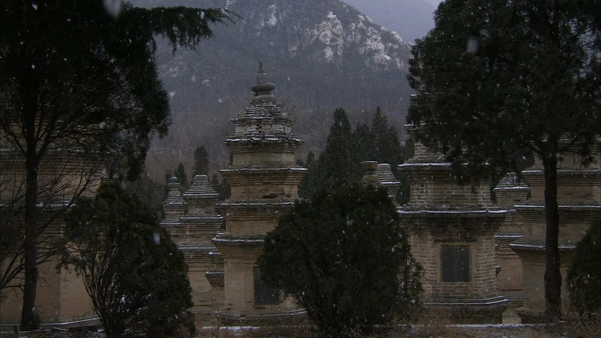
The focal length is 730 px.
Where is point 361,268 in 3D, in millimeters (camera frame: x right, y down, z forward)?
(1054, 1720, 12648)

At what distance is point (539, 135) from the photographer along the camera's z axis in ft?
43.7

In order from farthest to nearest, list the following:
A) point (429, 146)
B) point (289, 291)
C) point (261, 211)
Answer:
point (261, 211) → point (429, 146) → point (289, 291)

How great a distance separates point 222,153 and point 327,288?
2576 inches

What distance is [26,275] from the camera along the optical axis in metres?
12.8

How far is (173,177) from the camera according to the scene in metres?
37.1

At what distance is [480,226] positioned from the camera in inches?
706

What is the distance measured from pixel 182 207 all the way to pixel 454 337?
2324 cm

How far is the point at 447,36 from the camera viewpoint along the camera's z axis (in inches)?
583

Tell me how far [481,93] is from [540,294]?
27.7ft

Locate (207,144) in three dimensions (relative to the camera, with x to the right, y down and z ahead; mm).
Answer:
(-9907, -2605, 77500)

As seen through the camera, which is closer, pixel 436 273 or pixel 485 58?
pixel 485 58

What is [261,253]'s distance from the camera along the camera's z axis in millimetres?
18484

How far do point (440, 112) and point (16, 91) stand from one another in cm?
784

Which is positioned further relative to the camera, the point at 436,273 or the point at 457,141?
the point at 436,273

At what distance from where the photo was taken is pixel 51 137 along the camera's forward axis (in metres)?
13.4

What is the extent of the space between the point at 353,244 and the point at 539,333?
12.5 feet

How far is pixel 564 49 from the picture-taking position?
44.8ft

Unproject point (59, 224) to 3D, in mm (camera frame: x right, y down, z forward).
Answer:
(-5077, 1162, 15367)

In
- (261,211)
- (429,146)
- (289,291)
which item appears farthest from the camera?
(261,211)

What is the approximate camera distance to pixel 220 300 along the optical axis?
84.1 ft

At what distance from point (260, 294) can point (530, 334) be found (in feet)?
25.5

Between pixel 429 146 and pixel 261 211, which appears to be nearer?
pixel 429 146
